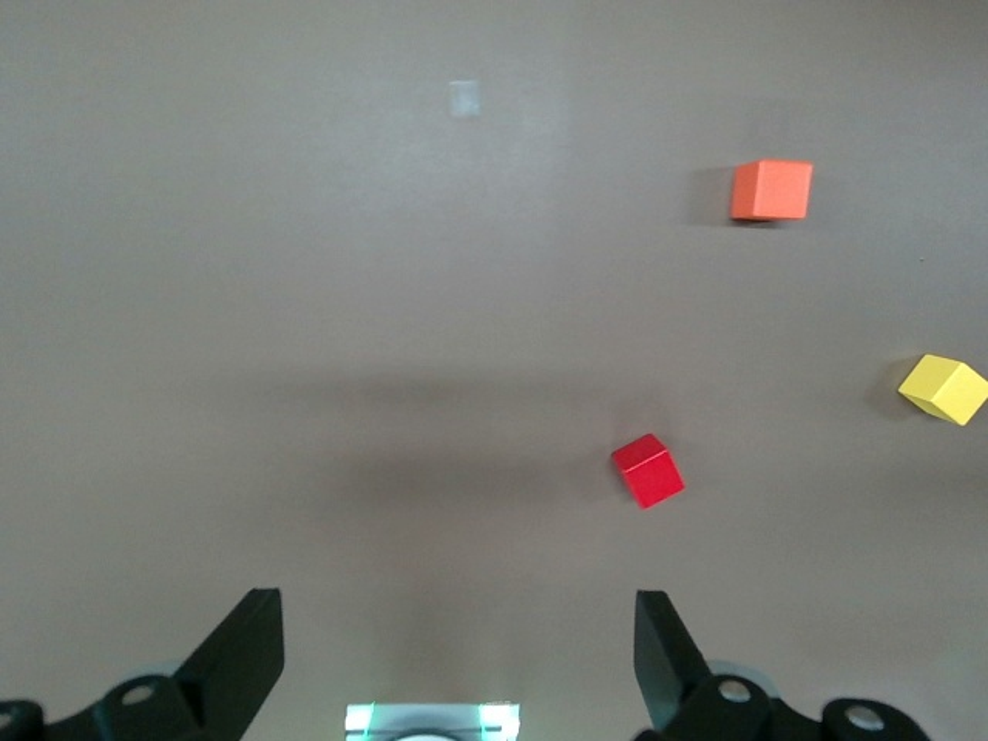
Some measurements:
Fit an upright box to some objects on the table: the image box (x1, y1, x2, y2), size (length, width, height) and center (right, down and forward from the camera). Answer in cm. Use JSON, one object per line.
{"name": "orange cube", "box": [730, 159, 814, 221], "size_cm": [5.4, 5.0, 4.7], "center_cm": [25.4, -16.6, 55.1]}
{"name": "red cube", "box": [611, 434, 684, 509], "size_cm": [5.5, 5.1, 4.6], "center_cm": [15.4, 10.0, 60.4]}

